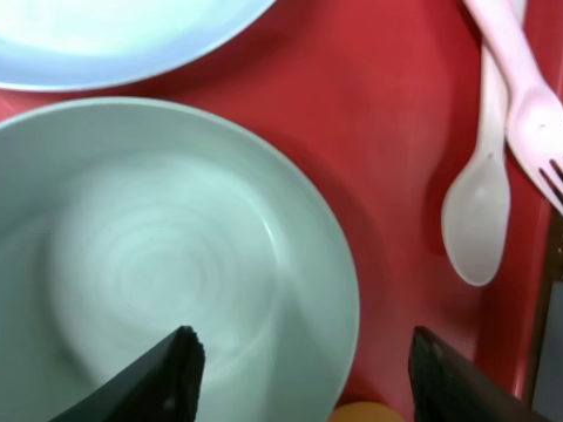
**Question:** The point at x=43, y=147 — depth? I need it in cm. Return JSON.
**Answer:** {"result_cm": 10.9}

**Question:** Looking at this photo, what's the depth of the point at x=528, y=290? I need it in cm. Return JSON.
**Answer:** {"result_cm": 16.1}

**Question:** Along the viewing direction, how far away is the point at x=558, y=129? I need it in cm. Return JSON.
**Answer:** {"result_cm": 14.5}

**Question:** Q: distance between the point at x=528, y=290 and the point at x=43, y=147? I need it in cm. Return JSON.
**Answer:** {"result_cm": 19.0}

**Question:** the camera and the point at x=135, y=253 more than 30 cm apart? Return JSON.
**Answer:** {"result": false}

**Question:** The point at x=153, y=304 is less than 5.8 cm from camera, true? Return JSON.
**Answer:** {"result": false}

